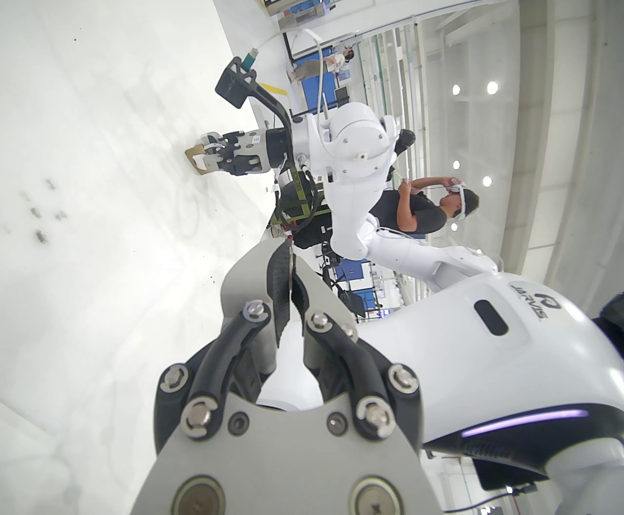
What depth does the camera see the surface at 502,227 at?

4.787 metres

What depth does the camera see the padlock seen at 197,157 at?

0.358 metres

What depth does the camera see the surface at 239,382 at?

0.077 metres

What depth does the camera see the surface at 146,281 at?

0.253 metres

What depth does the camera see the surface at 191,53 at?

0.415 metres

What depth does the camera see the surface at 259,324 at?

0.085 metres

